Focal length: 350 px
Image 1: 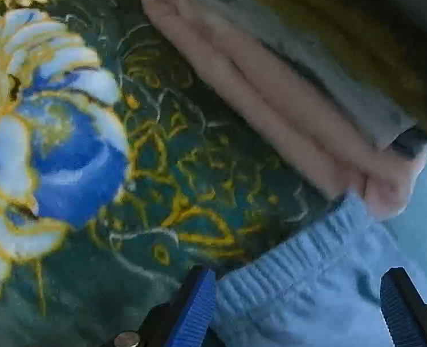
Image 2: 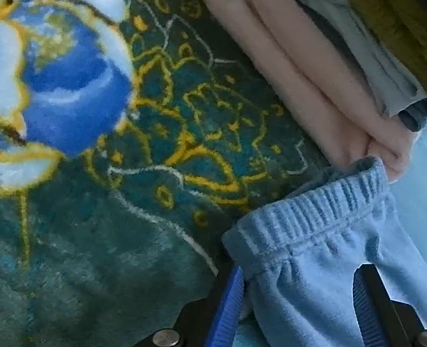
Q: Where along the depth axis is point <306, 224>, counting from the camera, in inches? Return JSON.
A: {"estimate_in": 5.8}
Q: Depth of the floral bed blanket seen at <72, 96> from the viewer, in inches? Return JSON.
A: {"estimate_in": 6.0}
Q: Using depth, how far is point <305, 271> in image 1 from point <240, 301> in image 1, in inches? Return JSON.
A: {"estimate_in": 1.4}
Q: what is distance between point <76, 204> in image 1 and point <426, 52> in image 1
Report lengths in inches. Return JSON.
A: {"estimate_in": 8.1}
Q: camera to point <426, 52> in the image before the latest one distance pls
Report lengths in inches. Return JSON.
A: {"estimate_in": 6.2}
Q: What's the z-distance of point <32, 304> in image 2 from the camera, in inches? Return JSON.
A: {"estimate_in": 4.3}
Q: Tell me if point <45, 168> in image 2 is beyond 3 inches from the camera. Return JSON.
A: {"estimate": true}
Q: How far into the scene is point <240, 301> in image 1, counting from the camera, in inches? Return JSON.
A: {"estimate_in": 5.5}
